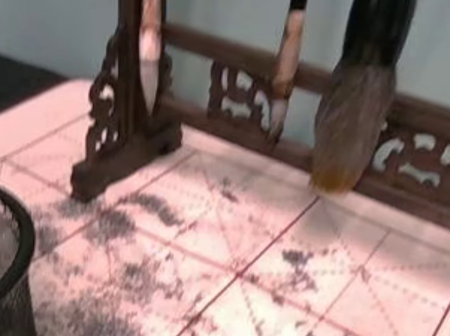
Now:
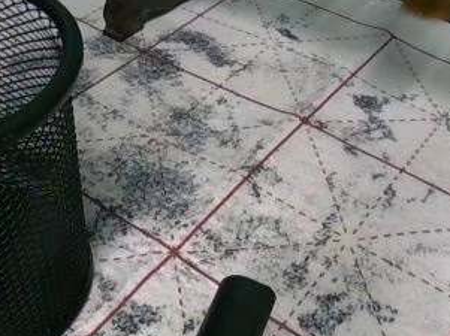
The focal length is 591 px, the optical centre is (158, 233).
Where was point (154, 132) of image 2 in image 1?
[109, 285]
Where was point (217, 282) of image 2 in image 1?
out of view
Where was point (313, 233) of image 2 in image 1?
out of view
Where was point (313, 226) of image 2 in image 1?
out of view
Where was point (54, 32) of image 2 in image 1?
[15, 224]
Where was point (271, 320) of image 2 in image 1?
out of view
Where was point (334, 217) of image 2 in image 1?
out of view
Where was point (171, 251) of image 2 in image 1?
out of view
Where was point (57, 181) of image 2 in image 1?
out of view
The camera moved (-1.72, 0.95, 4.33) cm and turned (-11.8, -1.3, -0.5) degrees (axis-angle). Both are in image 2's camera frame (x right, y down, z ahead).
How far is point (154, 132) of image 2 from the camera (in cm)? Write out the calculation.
In image 1: (109, 285)
Lens distortion: small
Corrected for the turn = (109, 285) rotated by (11.8, 1.3, 0.5) degrees = (122, 162)
Parallax in x = 122 - 154 = -32 px
Pixels from centre = 122 - 158 = -36 px
Depth = (focal length × move right - pixels from centre × move ahead) / parallax = (591 × (-1.72) - (-36) × 4.33) / (-32) = (-1016.52 - (-155.88)) / (-32) = -860.64 / (-32) = 26.9 cm
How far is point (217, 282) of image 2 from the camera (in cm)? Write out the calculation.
In image 1: out of view, so can't triangulate
Depth by eye ≈ 22.1 cm
